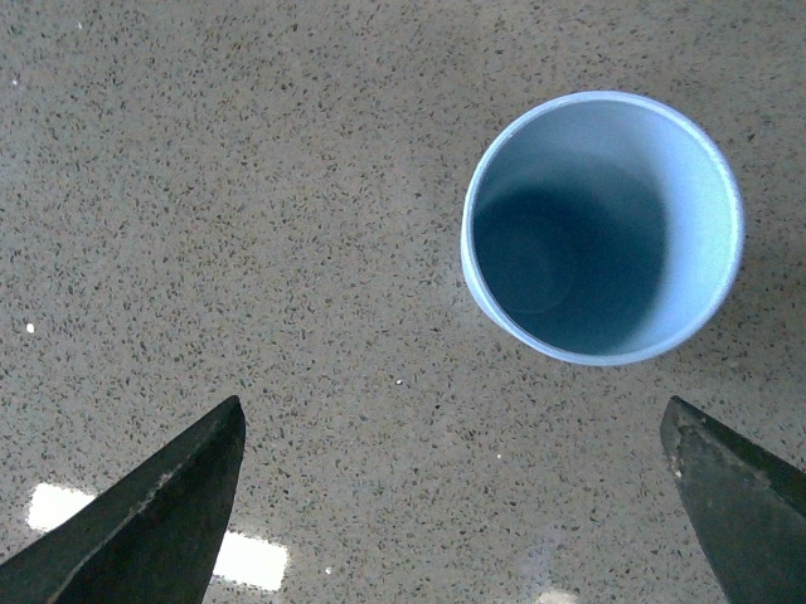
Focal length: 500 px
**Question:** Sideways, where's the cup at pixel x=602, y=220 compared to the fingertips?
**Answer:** 7.6 centimetres right.

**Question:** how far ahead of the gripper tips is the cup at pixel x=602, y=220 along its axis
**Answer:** Around 12.3 centimetres.

